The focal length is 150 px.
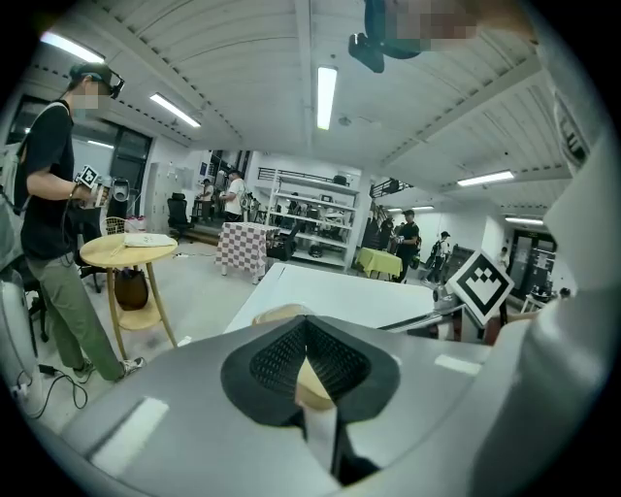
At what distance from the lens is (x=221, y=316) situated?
1331 mm

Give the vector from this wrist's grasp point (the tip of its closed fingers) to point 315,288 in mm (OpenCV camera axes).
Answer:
(17, 93, 385)

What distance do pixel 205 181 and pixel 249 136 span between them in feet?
7.56

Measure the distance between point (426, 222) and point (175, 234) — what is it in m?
8.64

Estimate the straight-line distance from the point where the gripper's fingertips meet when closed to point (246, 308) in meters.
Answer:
0.28

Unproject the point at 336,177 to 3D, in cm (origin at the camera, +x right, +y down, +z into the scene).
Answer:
(64.6, -163.2, 320.7)

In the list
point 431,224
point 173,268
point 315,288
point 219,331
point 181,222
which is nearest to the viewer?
point 315,288

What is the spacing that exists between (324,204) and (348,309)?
10.083ft

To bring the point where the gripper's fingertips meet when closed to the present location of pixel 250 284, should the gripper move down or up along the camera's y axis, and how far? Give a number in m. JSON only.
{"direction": "down", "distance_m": 0.526}

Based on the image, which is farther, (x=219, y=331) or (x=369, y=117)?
(x=369, y=117)

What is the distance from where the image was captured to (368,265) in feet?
8.88

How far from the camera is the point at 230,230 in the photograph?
1.84 m

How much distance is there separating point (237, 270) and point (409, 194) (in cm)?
632.7

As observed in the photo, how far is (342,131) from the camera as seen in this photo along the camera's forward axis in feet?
8.34

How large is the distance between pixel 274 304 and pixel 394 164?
454.3 cm

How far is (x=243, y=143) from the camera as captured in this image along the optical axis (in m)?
3.45

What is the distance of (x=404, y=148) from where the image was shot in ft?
7.79

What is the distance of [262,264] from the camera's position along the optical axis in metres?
1.85

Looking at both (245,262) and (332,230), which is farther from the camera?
(332,230)

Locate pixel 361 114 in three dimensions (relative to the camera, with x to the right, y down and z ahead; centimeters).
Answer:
(89.4, -225.1, 189.1)

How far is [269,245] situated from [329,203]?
171.5cm

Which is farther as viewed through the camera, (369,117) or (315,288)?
(369,117)

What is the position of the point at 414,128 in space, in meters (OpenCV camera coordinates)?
(1.834, -2.044, 1.775)

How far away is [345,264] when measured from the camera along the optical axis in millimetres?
3637

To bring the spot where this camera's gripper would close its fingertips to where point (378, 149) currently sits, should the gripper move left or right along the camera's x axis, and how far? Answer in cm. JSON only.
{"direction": "right", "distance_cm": 161.6}

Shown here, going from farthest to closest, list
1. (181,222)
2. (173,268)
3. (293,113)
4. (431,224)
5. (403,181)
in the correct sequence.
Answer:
(431,224) > (403,181) > (181,222) > (293,113) > (173,268)

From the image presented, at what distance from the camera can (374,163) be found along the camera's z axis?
11.450 ft
